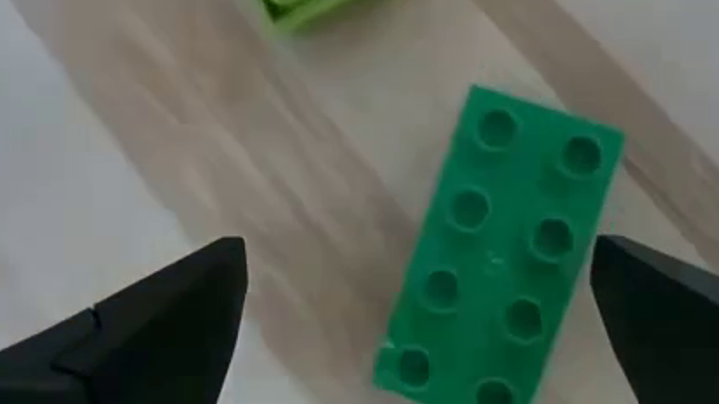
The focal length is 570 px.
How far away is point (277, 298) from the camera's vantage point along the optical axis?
0.139 metres

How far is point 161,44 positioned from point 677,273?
125 millimetres

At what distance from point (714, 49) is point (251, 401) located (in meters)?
0.134

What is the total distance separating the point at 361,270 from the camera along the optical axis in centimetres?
13.5

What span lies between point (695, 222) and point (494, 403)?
6.0 centimetres

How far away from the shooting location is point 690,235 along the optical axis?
122 mm

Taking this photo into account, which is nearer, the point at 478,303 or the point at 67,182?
the point at 478,303

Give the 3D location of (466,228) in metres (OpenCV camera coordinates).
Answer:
(0.020, 0.005, 0.108)

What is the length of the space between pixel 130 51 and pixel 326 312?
83 millimetres

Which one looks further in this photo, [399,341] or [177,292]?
[399,341]

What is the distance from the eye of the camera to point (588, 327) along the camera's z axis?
12.7cm

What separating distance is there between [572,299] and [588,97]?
46 millimetres

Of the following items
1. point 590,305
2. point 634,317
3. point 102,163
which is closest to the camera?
point 634,317

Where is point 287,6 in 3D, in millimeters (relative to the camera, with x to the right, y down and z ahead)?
(-15, -41, 117)

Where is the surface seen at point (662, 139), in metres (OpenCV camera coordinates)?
(0.067, -0.014, 0.123)

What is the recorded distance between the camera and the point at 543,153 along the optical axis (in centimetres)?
10.7

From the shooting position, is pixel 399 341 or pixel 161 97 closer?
pixel 399 341

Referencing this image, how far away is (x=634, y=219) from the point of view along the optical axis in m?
0.124

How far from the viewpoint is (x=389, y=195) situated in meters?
0.134

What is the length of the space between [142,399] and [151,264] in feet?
0.259

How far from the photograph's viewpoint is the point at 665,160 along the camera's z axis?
0.402ft

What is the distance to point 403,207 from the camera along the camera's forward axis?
5.25 inches

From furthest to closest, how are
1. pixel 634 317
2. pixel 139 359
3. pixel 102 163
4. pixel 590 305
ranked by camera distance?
pixel 102 163 > pixel 590 305 > pixel 634 317 > pixel 139 359
